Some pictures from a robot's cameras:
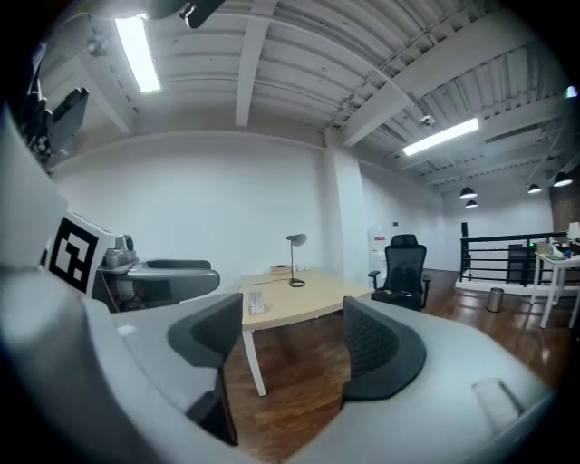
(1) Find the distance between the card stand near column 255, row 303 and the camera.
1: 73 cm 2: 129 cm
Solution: 1
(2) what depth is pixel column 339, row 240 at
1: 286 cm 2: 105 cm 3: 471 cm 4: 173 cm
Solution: 4
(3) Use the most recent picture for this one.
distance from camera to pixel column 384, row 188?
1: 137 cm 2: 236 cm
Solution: 2
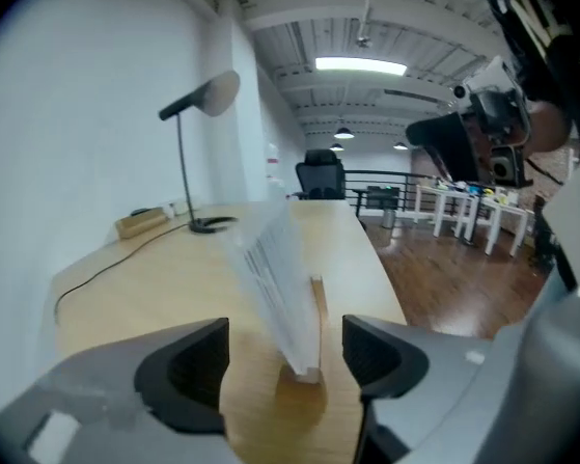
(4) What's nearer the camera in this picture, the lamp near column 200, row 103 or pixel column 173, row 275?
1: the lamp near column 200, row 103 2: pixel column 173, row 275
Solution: 2
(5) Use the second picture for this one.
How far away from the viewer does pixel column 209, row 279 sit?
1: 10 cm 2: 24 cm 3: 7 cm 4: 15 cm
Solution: 2
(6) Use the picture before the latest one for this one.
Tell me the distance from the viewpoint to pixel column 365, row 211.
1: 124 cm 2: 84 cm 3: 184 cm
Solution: 3
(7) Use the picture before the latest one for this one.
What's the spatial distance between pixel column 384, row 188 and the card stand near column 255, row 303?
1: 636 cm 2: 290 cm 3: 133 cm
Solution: 2
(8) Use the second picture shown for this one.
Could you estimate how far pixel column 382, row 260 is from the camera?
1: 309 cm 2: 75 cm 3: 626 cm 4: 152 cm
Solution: 4
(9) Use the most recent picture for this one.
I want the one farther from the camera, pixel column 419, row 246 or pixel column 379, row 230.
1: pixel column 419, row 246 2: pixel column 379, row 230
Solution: 2
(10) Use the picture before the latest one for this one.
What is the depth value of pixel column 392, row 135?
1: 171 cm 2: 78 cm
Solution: 1
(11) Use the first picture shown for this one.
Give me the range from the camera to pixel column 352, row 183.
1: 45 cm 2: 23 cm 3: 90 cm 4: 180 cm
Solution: 4
